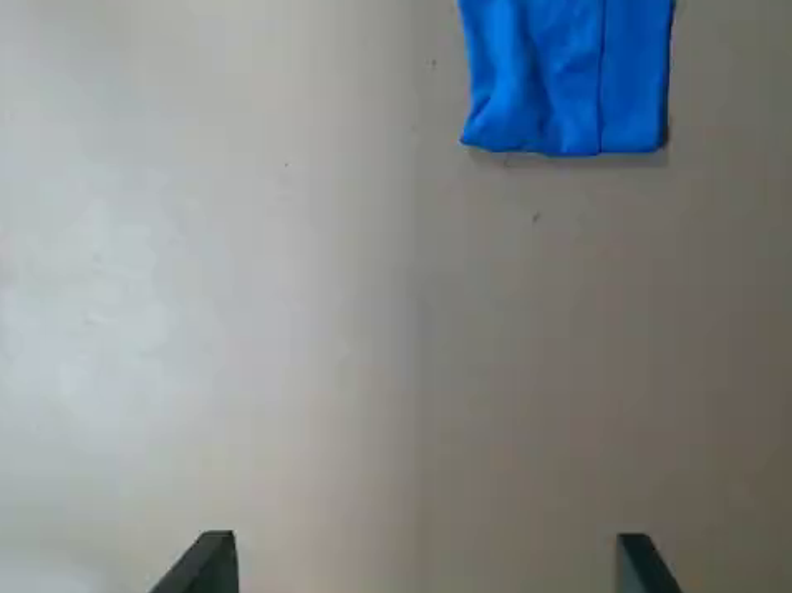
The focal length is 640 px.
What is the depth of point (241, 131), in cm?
55.7
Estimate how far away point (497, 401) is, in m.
0.612
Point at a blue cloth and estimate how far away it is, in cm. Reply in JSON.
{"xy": [569, 42], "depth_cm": 52.6}
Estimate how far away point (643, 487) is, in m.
0.631
